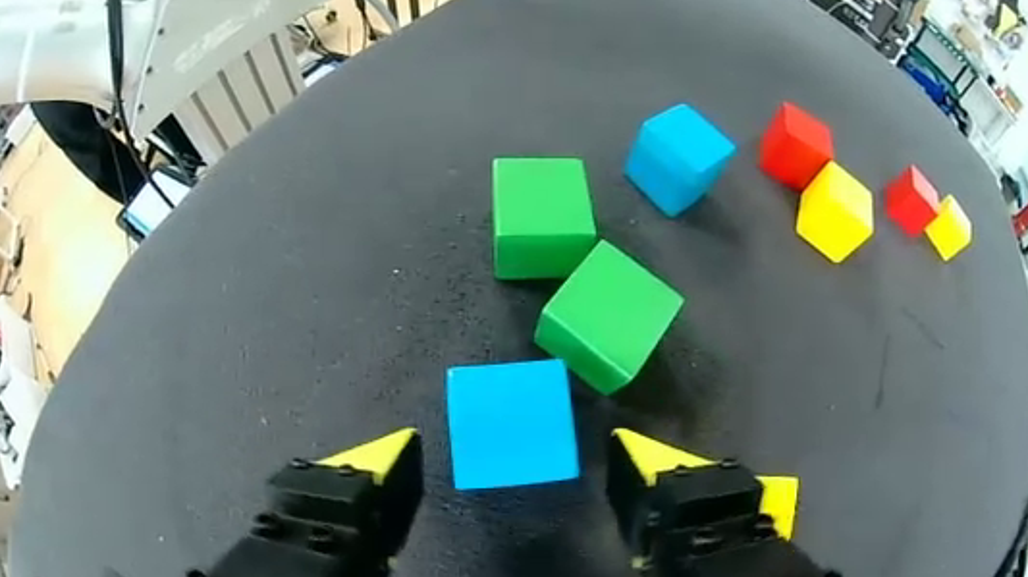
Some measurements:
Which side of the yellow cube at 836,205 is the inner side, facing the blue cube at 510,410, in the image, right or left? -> left
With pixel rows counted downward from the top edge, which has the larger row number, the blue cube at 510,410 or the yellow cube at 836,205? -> the blue cube
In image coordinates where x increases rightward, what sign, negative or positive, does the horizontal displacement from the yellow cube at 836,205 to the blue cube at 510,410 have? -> negative
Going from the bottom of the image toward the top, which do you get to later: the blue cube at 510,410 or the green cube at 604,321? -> the green cube
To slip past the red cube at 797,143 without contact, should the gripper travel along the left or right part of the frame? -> left
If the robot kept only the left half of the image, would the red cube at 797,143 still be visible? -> no
